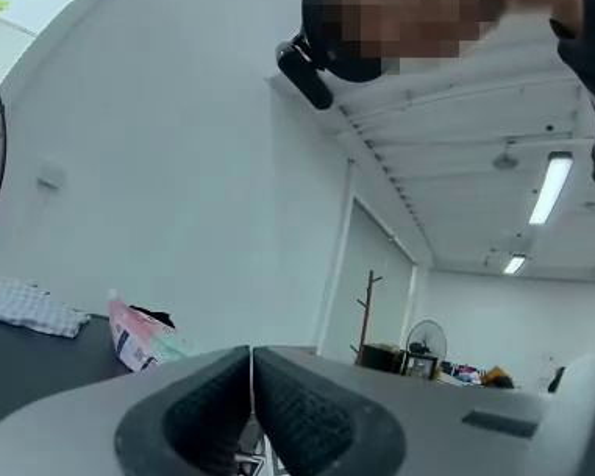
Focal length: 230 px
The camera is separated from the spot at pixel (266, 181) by 154 cm.
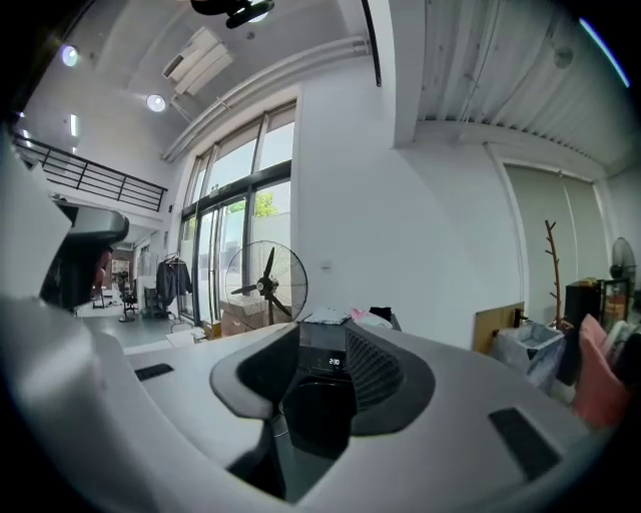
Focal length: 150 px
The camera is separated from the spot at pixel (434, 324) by 119 cm.
